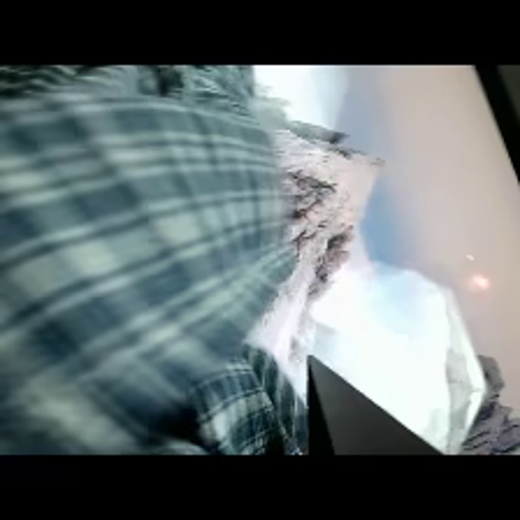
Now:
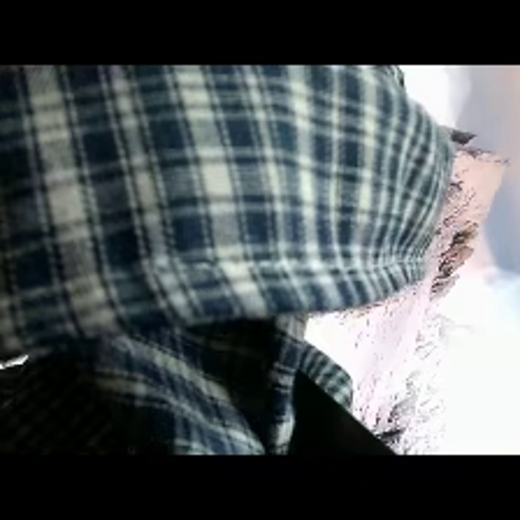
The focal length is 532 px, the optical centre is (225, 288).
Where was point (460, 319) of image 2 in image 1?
[338, 325]
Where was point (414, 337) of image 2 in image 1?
[291, 349]
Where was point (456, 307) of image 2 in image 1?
[333, 313]
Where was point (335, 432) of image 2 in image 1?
on the gripper
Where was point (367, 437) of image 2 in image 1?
on the gripper
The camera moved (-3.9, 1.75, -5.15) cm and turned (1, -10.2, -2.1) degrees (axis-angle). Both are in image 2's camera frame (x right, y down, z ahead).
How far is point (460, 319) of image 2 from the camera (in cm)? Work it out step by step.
Same point in image 1: (338, 325)
Lens distortion: small
Corrected for the turn = (338, 325) rotated by (-1, 10.2, 2.1) degrees = (441, 343)
Disparity in y = 343 − 319 = 24 px
Pixels from centre = 343 − 288 = 55 px
Depth = (focal length × move down − pixels from centre × move ahead) ÷ disparity = (532 × 1.75 − 55 × (-5.15)) ÷ 24 = (931 − (-283.25)) ÷ 24 = 1214.25 ÷ 24 = 50.6 cm
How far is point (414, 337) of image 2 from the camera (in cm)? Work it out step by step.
Same point in image 1: (291, 349)
Lens distortion: small
Corrected for the turn = (291, 349) rotated by (-1, 10.2, 2.1) degrees = (388, 365)
Disparity in y = 365 − 337 = 28 px
Pixels from centre = 365 − 288 = 77 px
Depth = (focal length × move down − pixels from centre × move ahead) ÷ disparity = (532 × 1.75 − 77 × (-5.15)) ÷ 28 = (931 − (-396.55)) ÷ 28 = 1327.55 ÷ 28 = 47.4 cm
